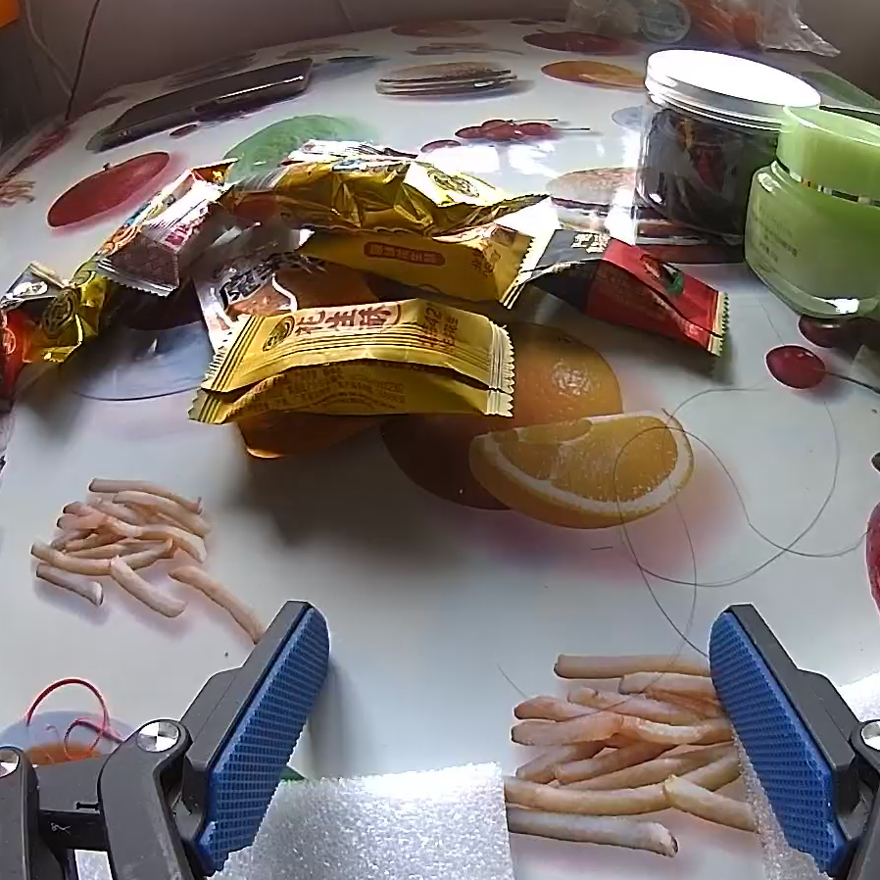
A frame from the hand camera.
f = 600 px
(1) If a torch held at the camera lights two identical objects, which ends up lit more strongly, the phone or the dark red packet located at (608, 277)?
Solution: the dark red packet
(2) Suppose we store range-from-camera for the phone and the dark red packet located at (608, 277). Which gets the minimum of the two ranges, the dark red packet located at (608, 277) or the phone?
Solution: the dark red packet
(3) Which of the phone or the dark red packet located at (608, 277) survives longer if the picture is cropped upward from its bottom?
Solution: the phone
(4) Which side edge of the image does the dark red packet located at (608, 277) manage to be nearer to than the phone, right or left?
Solution: right
(5) Suppose the image is mirrored across its vertical midline. Is the phone then right or left of centre?
Solution: right
(6) Reading the picture as a north-up map, is the phone further south than the dark red packet located at (608, 277)?
Solution: no
